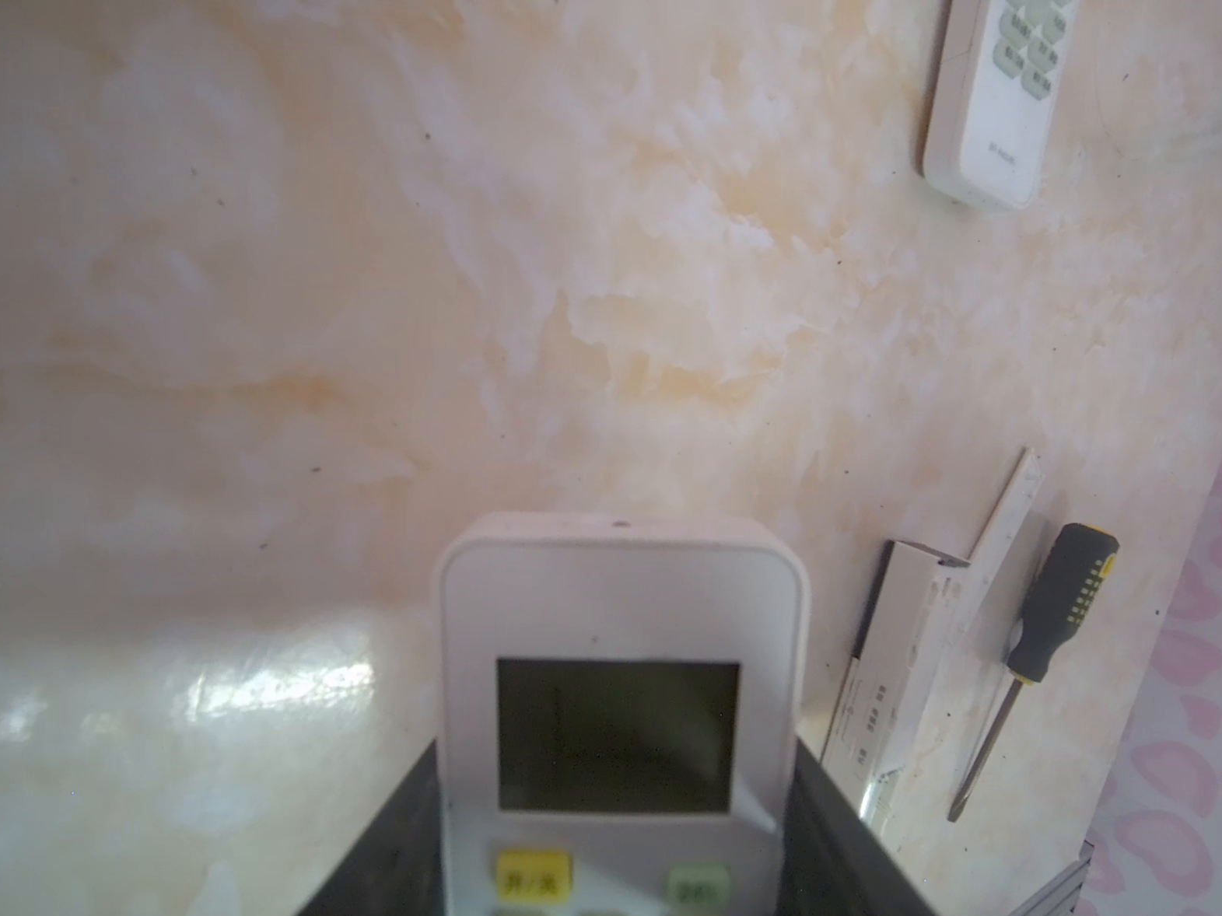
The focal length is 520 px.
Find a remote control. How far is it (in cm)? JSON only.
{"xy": [617, 615], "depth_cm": 7.3}
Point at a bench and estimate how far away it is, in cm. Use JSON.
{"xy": [290, 323], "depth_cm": 10.0}
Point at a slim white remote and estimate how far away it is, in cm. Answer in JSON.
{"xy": [894, 671], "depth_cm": 21.3}
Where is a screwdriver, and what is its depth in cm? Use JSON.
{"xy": [1056, 615], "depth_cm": 30.2}
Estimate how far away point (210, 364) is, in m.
0.095
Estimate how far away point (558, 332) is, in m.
0.128
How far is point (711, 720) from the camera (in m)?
0.076
